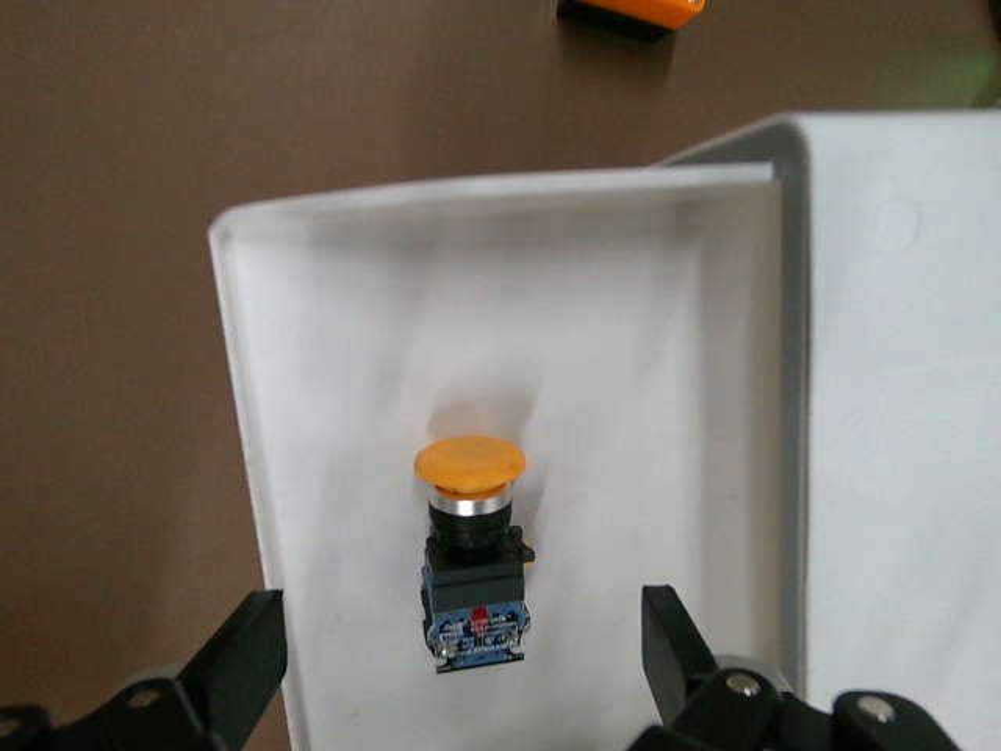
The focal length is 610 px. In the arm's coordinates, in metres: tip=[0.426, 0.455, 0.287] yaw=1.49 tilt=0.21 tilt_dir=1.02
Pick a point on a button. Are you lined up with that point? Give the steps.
Button: at (470, 540)
Going straight down, the gripper lands at: (445, 519)
Error right in the image ≈ 0.009 m
Error up in the image ≈ -0.007 m
Image right, in the arm's axes = (cos(yaw), sin(yaw)) = (cos(1.49), sin(1.49)) = (0.081, 0.997)
Image up, in the arm's axes = (-sin(yaw), cos(yaw)) = (-0.997, 0.081)
Move = error right × image right + error up × image up = 0.009 × (0.081, 0.997) + (-0.007) × (-0.997, 0.081) = (0.008, 0.008) m
Target = tip + move = (0.426, 0.455) + (0.008, 0.008) = (0.434, 0.463) m
Distance to move = √(0.008² + 0.008²) = 0.011 m
Lined up (within 0.02 m)? 0.011 < 0.02, so yes
